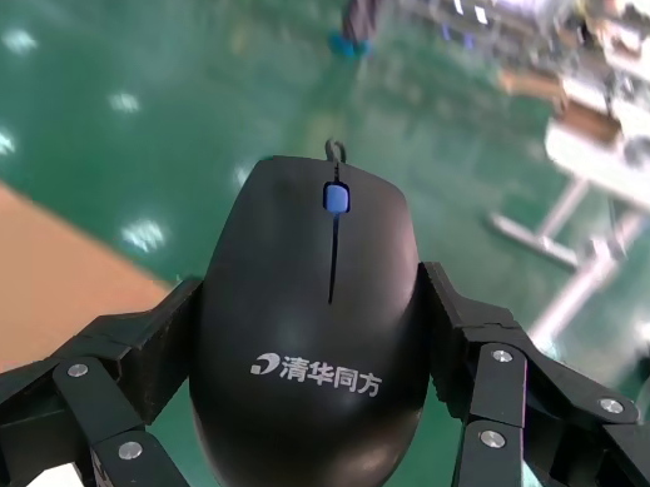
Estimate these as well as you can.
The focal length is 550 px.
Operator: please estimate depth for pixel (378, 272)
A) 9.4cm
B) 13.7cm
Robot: B
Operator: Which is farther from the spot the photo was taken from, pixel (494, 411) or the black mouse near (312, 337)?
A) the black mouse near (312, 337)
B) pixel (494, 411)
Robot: A
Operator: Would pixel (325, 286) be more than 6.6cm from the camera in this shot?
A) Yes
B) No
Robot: A
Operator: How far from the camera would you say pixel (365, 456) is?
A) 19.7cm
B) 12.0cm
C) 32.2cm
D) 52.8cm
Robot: B
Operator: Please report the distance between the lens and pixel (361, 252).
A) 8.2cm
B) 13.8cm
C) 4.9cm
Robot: B
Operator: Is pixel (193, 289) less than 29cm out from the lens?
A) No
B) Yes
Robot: B
